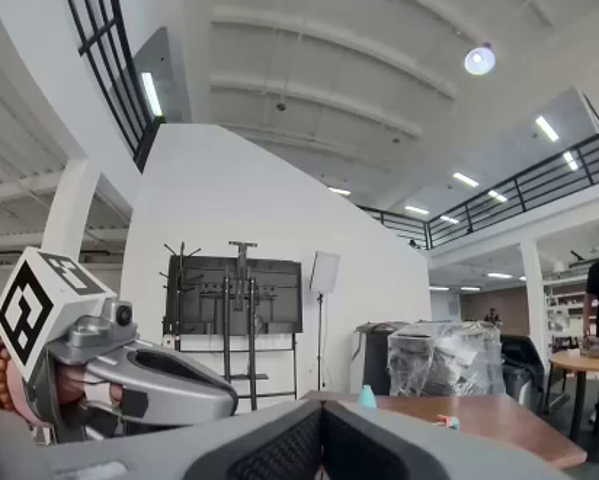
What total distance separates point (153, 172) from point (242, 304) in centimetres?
189.1

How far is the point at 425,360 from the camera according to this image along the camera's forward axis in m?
0.890

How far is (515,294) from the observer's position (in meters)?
4.085

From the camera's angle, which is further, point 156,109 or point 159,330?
point 156,109

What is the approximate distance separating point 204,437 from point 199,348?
1.995 m

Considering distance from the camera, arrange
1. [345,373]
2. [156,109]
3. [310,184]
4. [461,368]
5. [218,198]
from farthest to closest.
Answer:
[156,109] > [310,184] > [218,198] > [345,373] > [461,368]

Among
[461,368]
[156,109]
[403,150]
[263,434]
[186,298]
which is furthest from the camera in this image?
[403,150]

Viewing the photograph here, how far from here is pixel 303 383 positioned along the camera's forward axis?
1811 mm

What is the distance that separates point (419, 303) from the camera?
8.670 feet

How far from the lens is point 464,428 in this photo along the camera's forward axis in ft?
1.385

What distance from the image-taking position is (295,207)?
2.526 m

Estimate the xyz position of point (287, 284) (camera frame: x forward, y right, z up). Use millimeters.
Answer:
(1997, -118, -403)

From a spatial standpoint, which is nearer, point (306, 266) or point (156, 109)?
point (306, 266)

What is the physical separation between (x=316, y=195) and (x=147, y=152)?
2.265 meters

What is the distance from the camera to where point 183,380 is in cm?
12.2

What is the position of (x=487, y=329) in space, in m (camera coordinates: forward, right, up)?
(0.935, 1.090, -0.473)

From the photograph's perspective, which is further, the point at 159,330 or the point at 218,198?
the point at 218,198

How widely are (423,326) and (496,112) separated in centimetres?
487.8

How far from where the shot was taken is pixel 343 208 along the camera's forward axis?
2748 millimetres

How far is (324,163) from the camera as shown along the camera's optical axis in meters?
5.910

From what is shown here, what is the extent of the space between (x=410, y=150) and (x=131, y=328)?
19.682 feet

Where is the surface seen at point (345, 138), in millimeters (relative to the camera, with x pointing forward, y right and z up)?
(5226, 1055, 2480)

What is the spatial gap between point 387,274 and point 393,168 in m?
3.986
